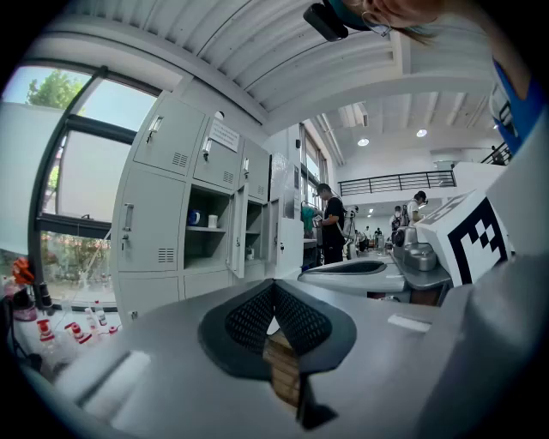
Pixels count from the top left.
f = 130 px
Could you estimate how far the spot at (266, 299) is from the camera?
9.0 centimeters
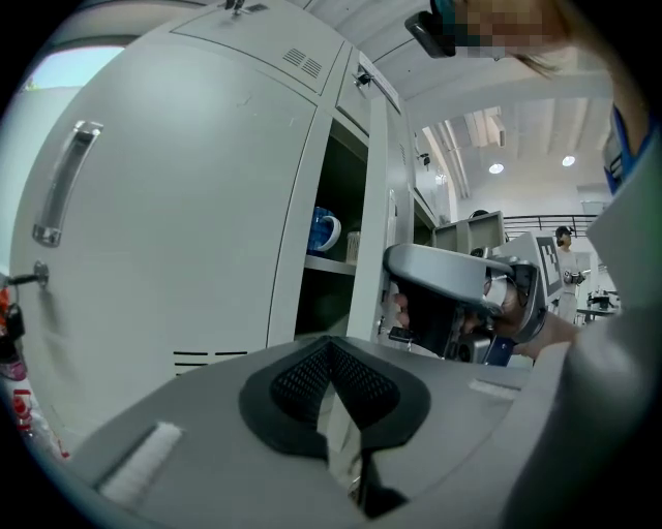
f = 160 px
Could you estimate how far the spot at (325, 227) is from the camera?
26.5 centimeters
